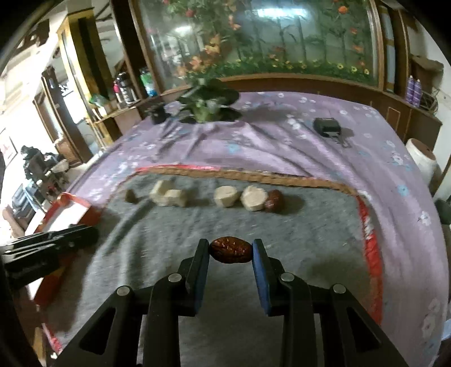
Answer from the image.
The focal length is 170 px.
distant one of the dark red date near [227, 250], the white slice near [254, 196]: white slice
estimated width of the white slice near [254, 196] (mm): 28
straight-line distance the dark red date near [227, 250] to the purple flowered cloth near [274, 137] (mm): 258
